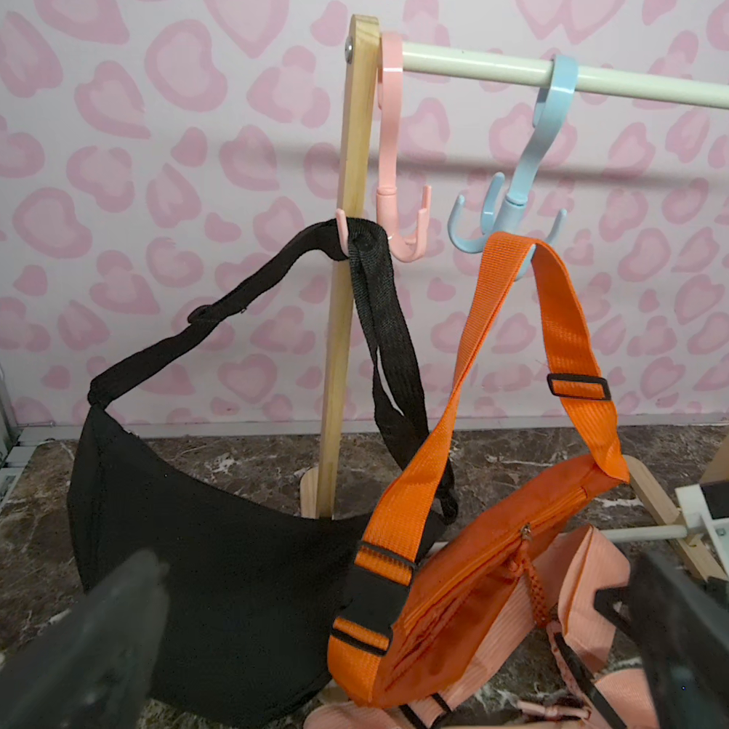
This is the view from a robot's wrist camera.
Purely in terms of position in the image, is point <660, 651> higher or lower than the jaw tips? lower
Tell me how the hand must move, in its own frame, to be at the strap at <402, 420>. right: 0.01 m, then down: 0.13 m, then forward: 0.20 m
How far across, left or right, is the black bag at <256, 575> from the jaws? left: 0.11 m
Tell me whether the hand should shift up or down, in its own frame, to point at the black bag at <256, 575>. down
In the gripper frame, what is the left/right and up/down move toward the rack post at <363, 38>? left: 0.02 m, then up: 0.09 m
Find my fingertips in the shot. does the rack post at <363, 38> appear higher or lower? higher
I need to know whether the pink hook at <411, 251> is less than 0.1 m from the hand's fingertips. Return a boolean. false
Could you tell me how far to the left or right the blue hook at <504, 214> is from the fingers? right: 0.07 m
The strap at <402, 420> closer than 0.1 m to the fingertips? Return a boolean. false
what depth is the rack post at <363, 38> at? 0.24 m
